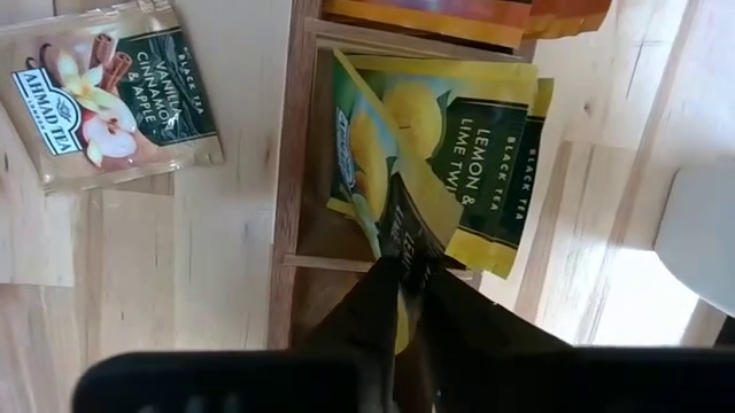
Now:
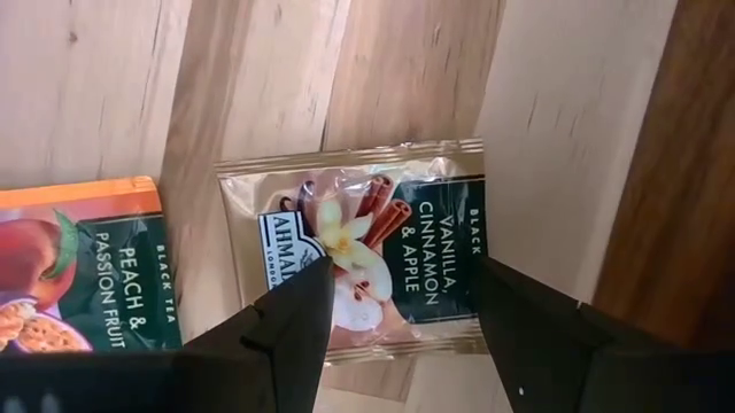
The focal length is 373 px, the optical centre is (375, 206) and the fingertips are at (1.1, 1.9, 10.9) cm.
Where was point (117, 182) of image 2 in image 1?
out of view
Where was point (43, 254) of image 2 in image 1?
out of view
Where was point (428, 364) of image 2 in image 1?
[182, 173]
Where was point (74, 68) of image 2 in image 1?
out of view
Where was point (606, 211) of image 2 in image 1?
[281, 58]
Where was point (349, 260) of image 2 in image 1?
[95, 103]
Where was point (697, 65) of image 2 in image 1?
out of view
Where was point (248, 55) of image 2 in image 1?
out of view
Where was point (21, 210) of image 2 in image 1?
out of view
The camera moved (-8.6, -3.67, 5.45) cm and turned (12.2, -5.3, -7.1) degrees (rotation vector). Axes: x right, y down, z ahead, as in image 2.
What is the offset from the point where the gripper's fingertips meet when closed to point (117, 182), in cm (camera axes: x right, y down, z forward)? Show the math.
Same point in image 1: out of view, so can't triangulate
Estimated depth ≈ 10.4 cm
Right of the camera = (x − centre x) × depth / focal length = (117 − 375) × 10.4 / 373 = -7.2 cm
Down from the camera = (y − centre y) × depth / focal length = (182 − 206) × 10.4 / 373 = -0.7 cm
Offset = (right, down, depth) − fingertips = (-7.2, -0.7, 10.4) − (1.1, 1.9, 10.9) = (-8.3, -2.6, -0.5) cm
Between the fingers? no
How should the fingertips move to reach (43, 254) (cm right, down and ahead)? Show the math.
Same point in image 1: out of view, so can't triangulate
Estimated depth ≈ 10.3 cm
Right of the camera ≈ -9.3 cm
Down from the camera ≈ 1.4 cm
Offset = (right, down, depth) − fingertips = (-9.3, 1.4, 10.3) − (1.1, 1.9, 10.9) = (-10.4, -0.5, -0.6) cm
Between the fingers? no
